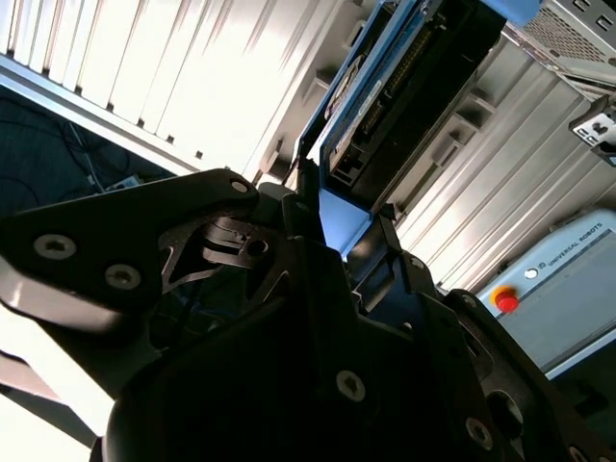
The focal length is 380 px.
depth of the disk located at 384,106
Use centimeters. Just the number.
13.6
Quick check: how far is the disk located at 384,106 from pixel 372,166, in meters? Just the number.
0.022
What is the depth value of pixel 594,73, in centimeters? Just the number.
33.3
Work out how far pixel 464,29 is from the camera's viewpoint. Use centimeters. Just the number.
12.3
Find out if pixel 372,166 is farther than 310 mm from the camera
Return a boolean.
False
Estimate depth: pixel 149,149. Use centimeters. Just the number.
48.3
